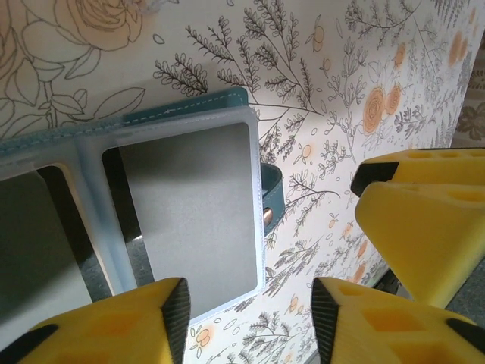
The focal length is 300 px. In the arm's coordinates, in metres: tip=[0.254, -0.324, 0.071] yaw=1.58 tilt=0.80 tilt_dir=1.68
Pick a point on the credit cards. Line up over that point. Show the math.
Credit cards: at (189, 205)
Spot straight below the gripper: (184, 246)
Error right in the picture: about 0.003 m
Error up in the picture: about 0.017 m
Picture right, in the arm's axes = (cos(yaw), sin(yaw)) = (cos(1.58), sin(1.58)) = (-0.009, 1.000)
Picture up, in the arm's axes = (-sin(yaw), cos(yaw)) = (-1.000, -0.009)
Move = error right * picture right + error up * picture up = 0.003 * (-0.009, 1.000) + 0.017 * (-1.000, -0.009) = (-0.017, 0.003) m
Target = tip + move = (0.254, -0.324) + (-0.017, 0.003) = (0.237, -0.321) m
Distance to move = sqrt((-0.017)^2 + 0.003^2) = 0.017 m
Lined up already (within 0.02 m)? 0.017 < 0.02, so yes
